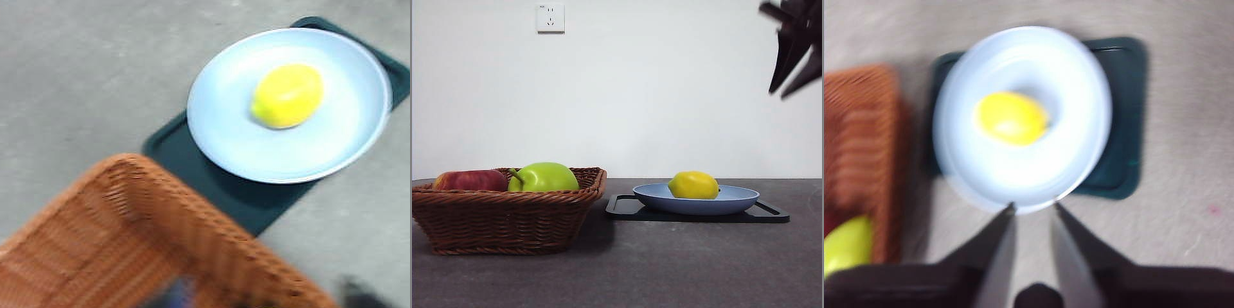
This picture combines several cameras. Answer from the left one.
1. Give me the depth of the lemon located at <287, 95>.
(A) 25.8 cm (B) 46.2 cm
(B) 46.2 cm
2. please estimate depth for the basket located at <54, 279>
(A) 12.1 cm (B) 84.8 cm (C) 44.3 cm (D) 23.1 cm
(C) 44.3 cm
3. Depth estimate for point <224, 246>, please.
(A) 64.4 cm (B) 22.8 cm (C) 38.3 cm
(C) 38.3 cm
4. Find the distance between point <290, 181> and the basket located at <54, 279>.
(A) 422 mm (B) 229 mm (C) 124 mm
(B) 229 mm
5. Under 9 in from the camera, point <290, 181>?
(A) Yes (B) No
(B) No
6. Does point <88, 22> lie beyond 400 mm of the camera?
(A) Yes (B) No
(A) Yes
